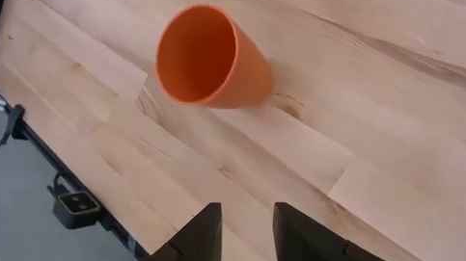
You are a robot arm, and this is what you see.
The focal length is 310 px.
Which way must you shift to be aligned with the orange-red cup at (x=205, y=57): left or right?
Left, judging by the image.
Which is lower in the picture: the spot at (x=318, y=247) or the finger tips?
In the picture, the spot at (x=318, y=247) appears lower than the finger tips.
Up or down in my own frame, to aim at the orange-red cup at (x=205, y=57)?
It's up.
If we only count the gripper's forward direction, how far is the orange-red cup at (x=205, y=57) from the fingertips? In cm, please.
About 22.3 cm, forward only.
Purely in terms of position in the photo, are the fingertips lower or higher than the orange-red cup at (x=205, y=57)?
The fingertips are lower in the photo.
